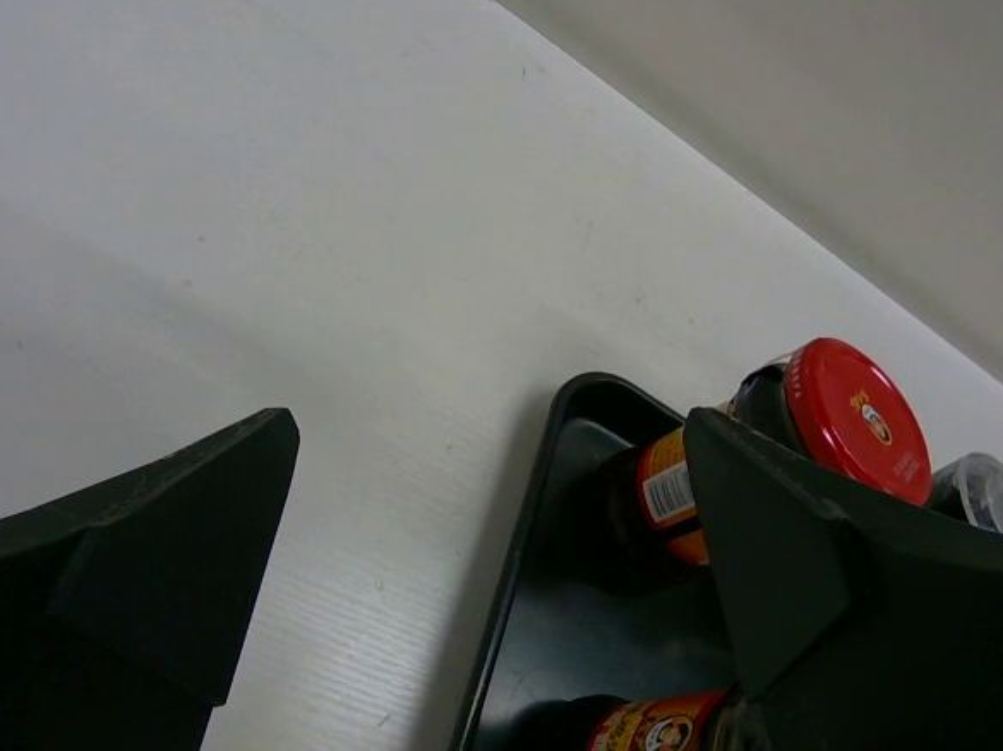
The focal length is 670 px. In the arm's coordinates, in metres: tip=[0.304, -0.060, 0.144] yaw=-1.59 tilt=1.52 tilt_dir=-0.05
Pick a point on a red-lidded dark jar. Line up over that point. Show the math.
Red-lidded dark jar: pixel (827, 403)
Going straight down, the gripper lands at: (303, 578)
Error right in the picture: about 0.125 m
Error up in the picture: about 0.040 m
Picture right, in the arm's axes = (cos(yaw), sin(yaw)) = (cos(-1.59), sin(-1.59)) = (-0.019, -1.000)
Picture up, in the arm's axes = (-sin(yaw), cos(yaw)) = (1.000, -0.019)
Move = error right * picture right + error up * picture up = 0.125 * (-0.019, -1.000) + 0.040 * (1.000, -0.019) = (0.038, -0.126) m
New position = tip + move = (0.304, -0.060) + (0.038, -0.126) = (0.342, -0.186) m
Length of the move = sqrt(0.038^2 + (-0.126)^2) = 0.132 m
Lined up already (within 0.02 m)? 0.132 >= 0.02, so no
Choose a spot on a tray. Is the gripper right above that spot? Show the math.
Tray: pixel (561, 638)
Going straight down, the gripper lands at: (303, 578)
Error right in the picture: about 0.111 m
Error up in the picture: about -0.009 m
Picture right, in the arm's axes = (cos(yaw), sin(yaw)) = (cos(-1.59), sin(-1.59)) = (-0.019, -1.000)
Picture up, in the arm's axes = (-sin(yaw), cos(yaw)) = (1.000, -0.019)
Move = error right * picture right + error up * picture up = 0.111 * (-0.019, -1.000) + (-0.009) * (1.000, -0.019) = (-0.011, -0.111) m
New position = tip + move = (0.304, -0.060) + (-0.011, -0.111) = (0.293, -0.171) m
Length of the move = sqrt((-0.011)^2 + (-0.111)^2) = 0.112 m
Lined up (within 0.02 m)? 0.112 >= 0.02, so no
